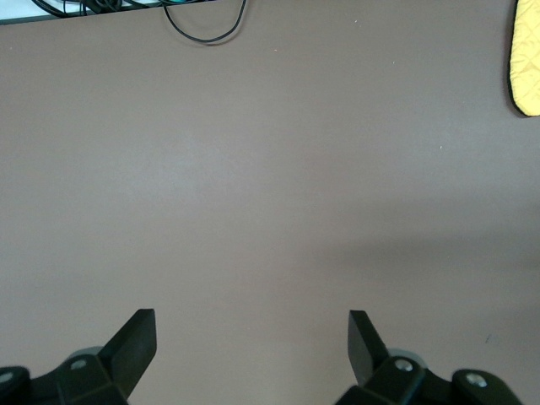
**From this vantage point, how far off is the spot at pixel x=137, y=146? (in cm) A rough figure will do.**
64 cm.

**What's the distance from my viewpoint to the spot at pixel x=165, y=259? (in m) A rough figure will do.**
Roughly 0.65 m from the viewpoint.

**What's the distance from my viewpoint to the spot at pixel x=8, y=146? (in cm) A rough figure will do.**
The spot at pixel x=8, y=146 sits about 65 cm away.

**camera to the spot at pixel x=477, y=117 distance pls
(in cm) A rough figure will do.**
Roughly 60 cm from the viewpoint.

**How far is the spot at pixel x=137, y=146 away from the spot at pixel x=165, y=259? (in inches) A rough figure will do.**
Around 9 in.

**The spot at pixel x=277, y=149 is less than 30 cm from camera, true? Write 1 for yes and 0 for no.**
0

